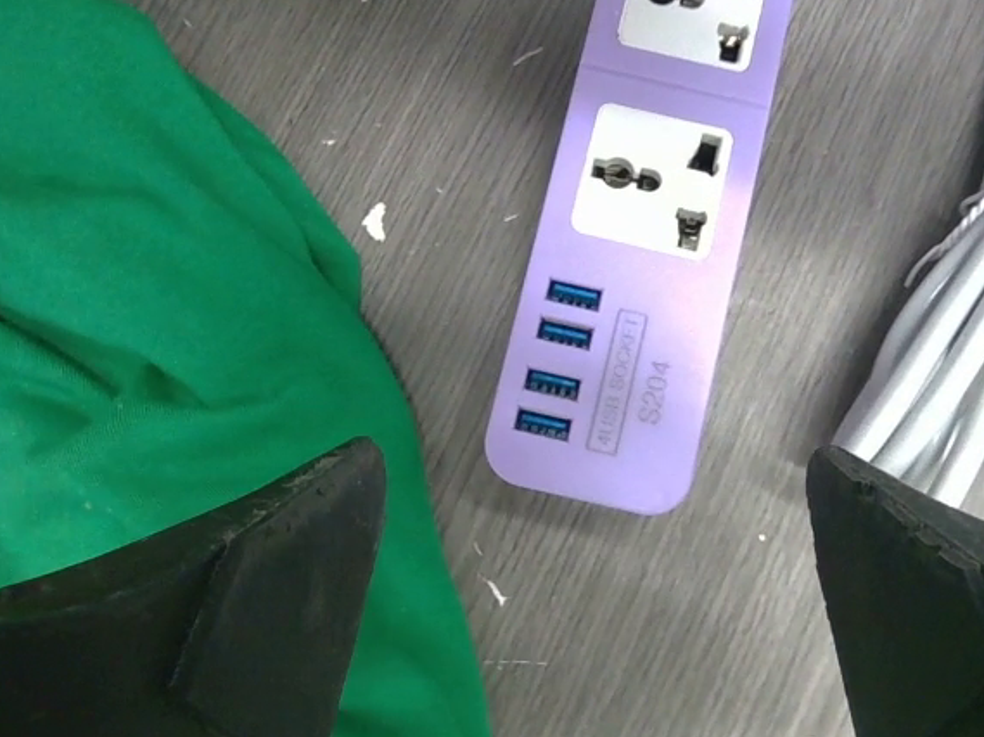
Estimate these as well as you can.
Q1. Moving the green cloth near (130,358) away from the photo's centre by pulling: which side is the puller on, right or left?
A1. Left.

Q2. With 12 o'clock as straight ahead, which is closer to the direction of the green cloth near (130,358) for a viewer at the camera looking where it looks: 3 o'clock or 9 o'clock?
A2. 9 o'clock.

